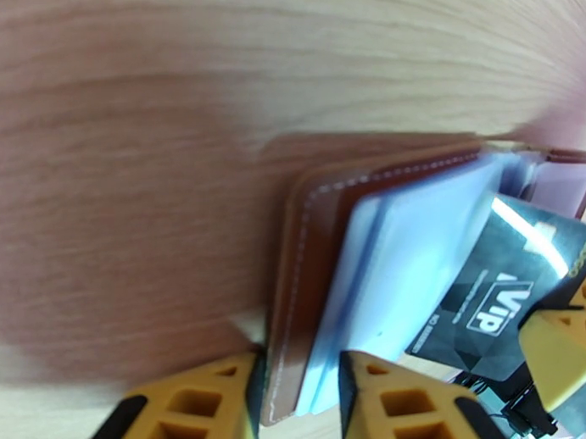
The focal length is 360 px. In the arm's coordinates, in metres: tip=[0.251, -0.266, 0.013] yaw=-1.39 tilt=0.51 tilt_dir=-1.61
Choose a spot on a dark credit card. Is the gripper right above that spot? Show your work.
Dark credit card: at (499, 297)
Where the gripper would land: (302, 363)
Error right in the picture ~ 0.073 m
Error up in the picture ~ -0.003 m
Picture right, in the arm's axes = (cos(yaw), sin(yaw)) = (cos(-1.39), sin(-1.39)) = (0.180, -0.984)
Picture up, in the arm's axes = (-sin(yaw), cos(yaw)) = (0.984, 0.180)
Move = error right * picture right + error up * picture up = 0.073 * (0.180, -0.984) + (-0.003) * (0.984, 0.180) = (0.010, -0.072) m
New position = tip + move = (0.251, -0.266) + (0.010, -0.072) = (0.261, -0.338) m
Distance to move = sqrt(0.010**2 + (-0.072)**2) = 0.073 m
Lined up (within 0.02 m)? 0.073 >= 0.02, so no
